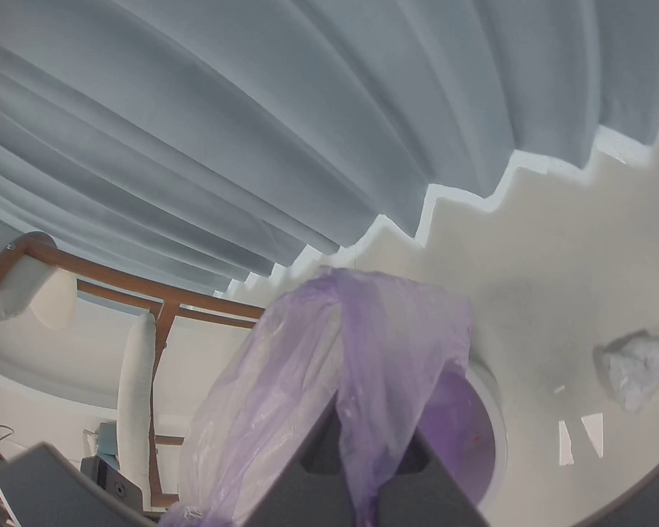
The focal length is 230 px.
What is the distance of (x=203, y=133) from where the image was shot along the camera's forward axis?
340 millimetres

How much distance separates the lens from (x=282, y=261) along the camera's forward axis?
2.492ft

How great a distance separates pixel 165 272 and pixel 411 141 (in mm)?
1058

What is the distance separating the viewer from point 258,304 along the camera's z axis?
0.925 meters

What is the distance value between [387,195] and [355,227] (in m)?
0.182

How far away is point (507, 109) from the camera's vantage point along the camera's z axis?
0.992 ft

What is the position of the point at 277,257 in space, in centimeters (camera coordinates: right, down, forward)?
(-16.5, -1.8, 74.4)

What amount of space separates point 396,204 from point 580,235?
36.0 centimetres

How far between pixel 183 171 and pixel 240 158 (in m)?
0.115

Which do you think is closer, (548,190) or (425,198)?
(548,190)

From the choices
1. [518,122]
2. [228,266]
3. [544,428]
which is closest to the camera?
[544,428]

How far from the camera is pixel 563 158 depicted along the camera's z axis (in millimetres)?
288

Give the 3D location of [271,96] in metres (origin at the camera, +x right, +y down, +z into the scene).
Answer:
(-0.078, -0.205, 0.254)

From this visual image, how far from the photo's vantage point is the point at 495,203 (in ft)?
1.349

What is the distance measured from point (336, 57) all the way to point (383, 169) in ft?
0.667

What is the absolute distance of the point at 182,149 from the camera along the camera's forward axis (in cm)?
35.1

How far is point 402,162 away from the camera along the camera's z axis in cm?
43.1

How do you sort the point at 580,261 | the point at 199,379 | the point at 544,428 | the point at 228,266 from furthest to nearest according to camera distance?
1. the point at 199,379
2. the point at 228,266
3. the point at 580,261
4. the point at 544,428

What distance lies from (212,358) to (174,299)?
893 millimetres

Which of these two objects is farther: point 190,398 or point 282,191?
point 190,398

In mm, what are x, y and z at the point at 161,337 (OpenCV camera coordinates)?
(-336, 143, 405)

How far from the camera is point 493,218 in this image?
0.405 meters

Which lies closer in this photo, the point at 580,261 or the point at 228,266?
the point at 580,261
